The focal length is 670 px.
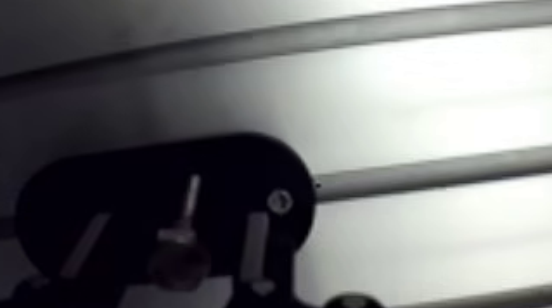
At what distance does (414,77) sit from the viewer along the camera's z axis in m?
0.21

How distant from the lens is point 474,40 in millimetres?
206

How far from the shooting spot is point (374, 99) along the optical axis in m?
0.21

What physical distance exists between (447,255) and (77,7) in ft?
0.50

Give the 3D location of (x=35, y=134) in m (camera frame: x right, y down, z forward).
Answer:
(-0.085, -0.007, 0.223)

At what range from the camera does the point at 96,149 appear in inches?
8.74

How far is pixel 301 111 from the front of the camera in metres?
0.21

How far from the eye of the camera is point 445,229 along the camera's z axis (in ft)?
0.72

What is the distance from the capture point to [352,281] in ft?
0.73

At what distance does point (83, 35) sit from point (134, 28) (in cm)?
1.8

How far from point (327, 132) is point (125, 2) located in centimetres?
8.0

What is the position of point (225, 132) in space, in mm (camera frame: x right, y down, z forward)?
(-16, -7, 217)

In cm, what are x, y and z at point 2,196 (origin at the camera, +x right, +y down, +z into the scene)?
(-10.0, 1.5, 22.8)

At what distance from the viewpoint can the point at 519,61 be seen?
206mm

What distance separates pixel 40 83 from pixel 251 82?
0.08 m

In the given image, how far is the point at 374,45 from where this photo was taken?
20.9cm

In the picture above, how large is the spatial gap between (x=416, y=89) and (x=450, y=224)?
4.7 centimetres

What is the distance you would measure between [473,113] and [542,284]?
6.7 cm
